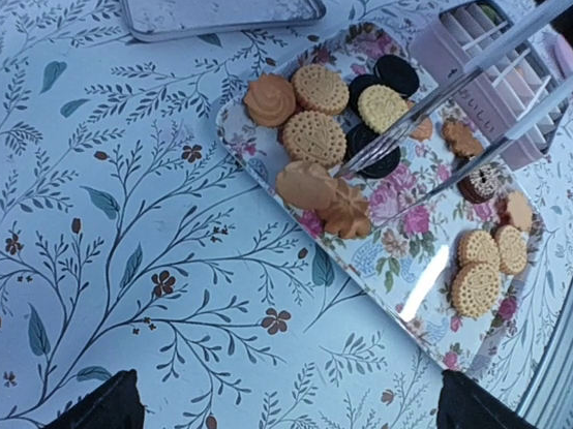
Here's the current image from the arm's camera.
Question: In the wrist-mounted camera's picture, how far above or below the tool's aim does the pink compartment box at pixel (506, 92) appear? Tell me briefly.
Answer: Roughly 3 inches up.

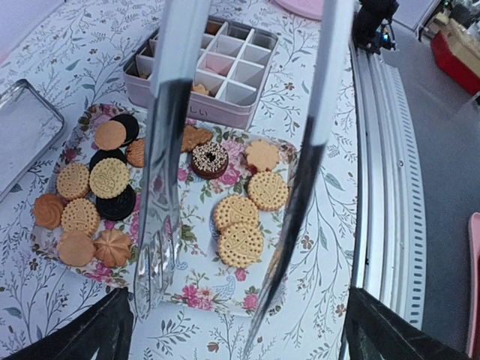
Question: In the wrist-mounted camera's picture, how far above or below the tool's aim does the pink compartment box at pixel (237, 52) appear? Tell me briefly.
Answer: Roughly 4 inches up.

